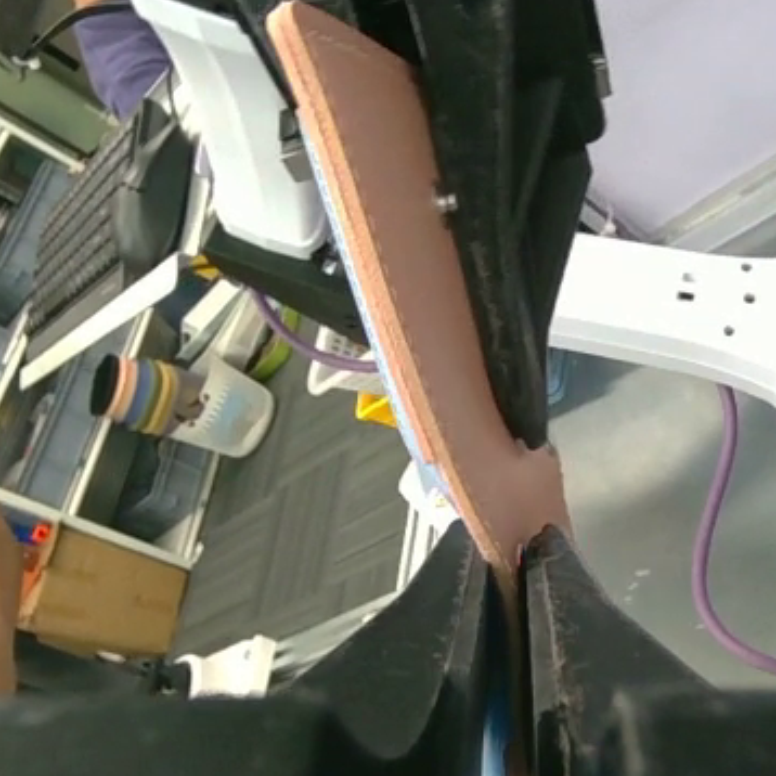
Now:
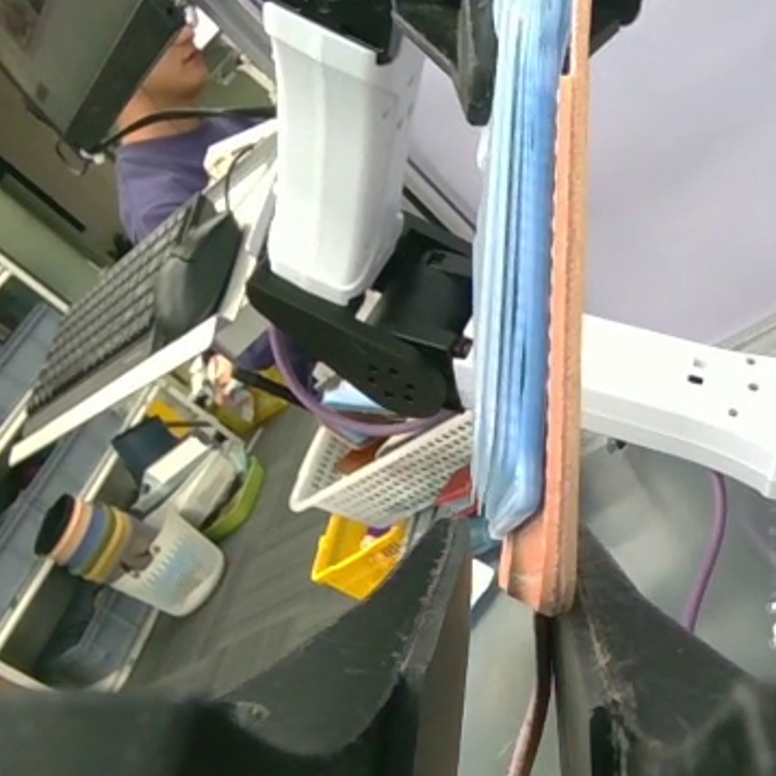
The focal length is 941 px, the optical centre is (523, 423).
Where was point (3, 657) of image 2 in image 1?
[82, 514]
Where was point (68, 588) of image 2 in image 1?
[130, 442]
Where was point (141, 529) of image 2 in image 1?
[189, 379]
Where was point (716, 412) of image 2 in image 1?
[710, 332]
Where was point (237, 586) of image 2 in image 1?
[288, 424]
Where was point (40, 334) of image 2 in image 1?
[51, 196]
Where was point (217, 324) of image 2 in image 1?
[180, 261]
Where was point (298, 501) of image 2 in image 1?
[316, 384]
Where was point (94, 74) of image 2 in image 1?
out of view
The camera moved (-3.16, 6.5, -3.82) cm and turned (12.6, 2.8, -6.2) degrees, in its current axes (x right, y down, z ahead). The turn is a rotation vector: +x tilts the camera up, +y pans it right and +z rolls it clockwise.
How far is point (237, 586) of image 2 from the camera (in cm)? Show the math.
In image 1: (288, 424)
Lens distortion: small
Without the rotation = (288, 424) rotated by (-12.6, -2.8, 6.2) degrees = (223, 606)
Shift in y = 606 - 586 = 20 px
Pixels from centre = 606 - 423 = 183 px
Depth = (focal length * move down - pixels from centre * move ahead) / shift = (941 * 6.5 - 183 * (-3.82)) / 20 = (6116.5 - (-699.06)) / 20 = 6815.56 / 20 = 340.8 cm
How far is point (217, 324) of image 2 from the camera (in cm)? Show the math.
In image 1: (180, 261)
Lens distortion: small
Without the rotation = (180, 261) rotated by (-12.6, -2.8, 6.2) degrees = (142, 430)
Shift in y = 430 - 324 = 106 px
Pixels from centre = 430 - 423 = 7 px
Depth = (focal length * move down - pixels from centre * move ahead) / shift = (941 * 6.5 - 7 * (-3.82)) / 106 = (6116.5 - (-26.74)) / 106 = 6143.24 / 106 = 58.0 cm
